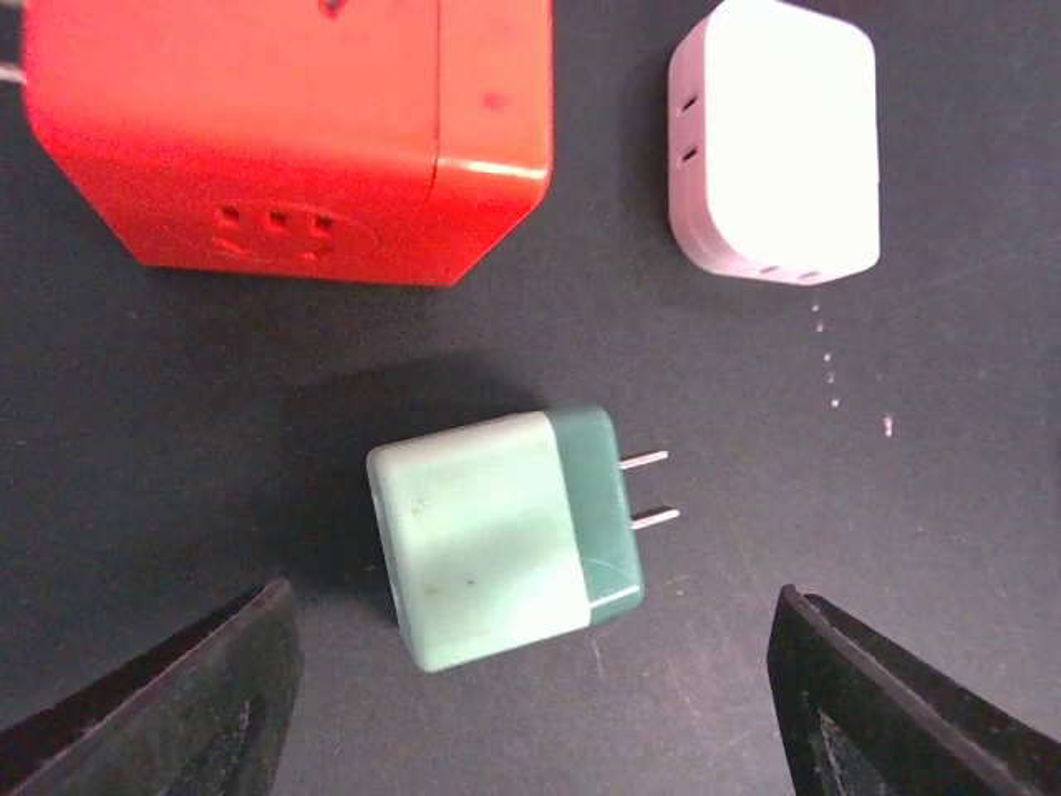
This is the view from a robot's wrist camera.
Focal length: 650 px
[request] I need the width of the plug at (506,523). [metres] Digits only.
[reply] 0.045
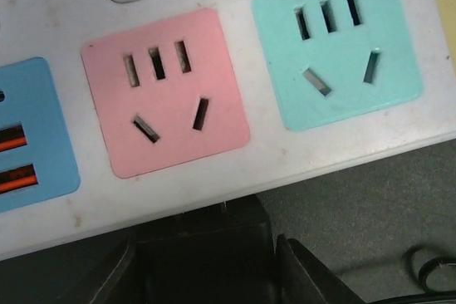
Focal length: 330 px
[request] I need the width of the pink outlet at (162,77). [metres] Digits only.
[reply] 0.033
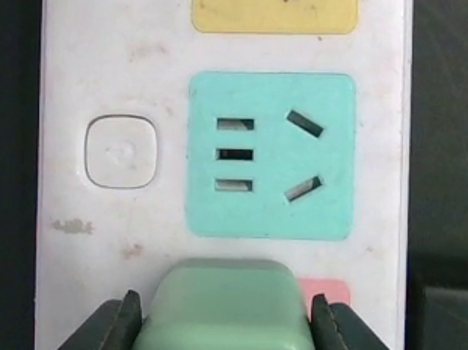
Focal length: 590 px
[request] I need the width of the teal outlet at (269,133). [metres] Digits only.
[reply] 0.033
